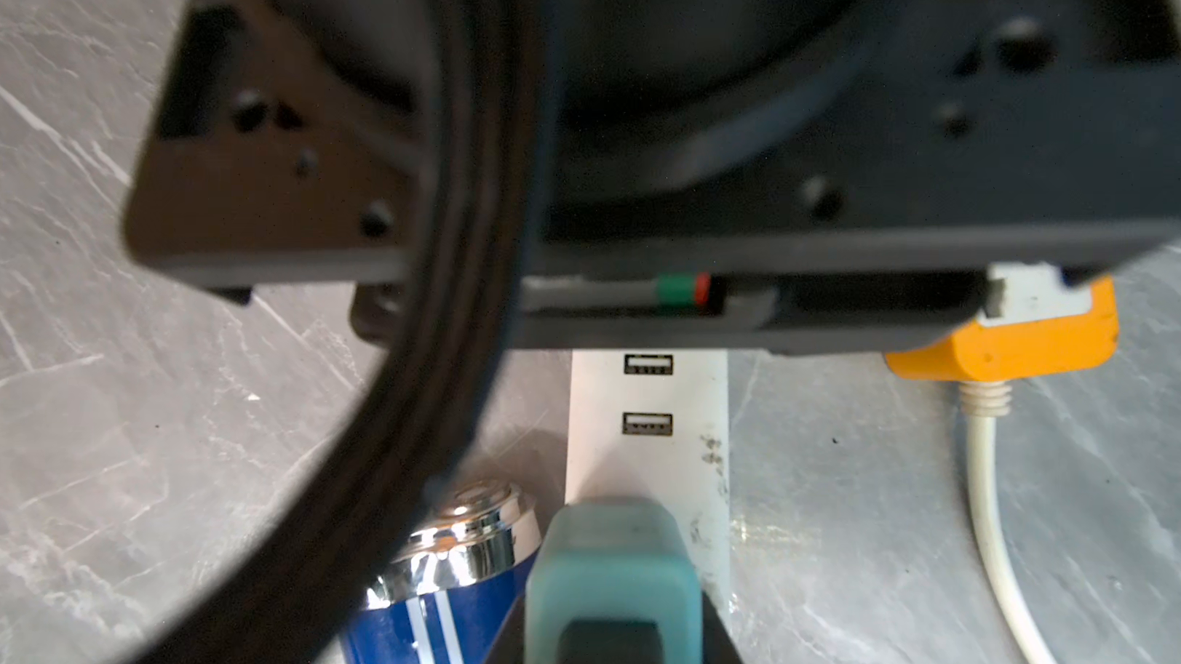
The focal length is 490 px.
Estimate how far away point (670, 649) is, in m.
0.073
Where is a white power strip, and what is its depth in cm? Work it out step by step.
Pixel: (649, 400)
Edge pixels: (566, 485), (728, 485)
Size in the image = 728 − 566 = 162 px
Physical size ≈ 4.1 cm
Depth = focal length × physical size / size in the image = 490 × 4.1 / 162 = 12.4 cm
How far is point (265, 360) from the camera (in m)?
0.151
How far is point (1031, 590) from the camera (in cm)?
16.4
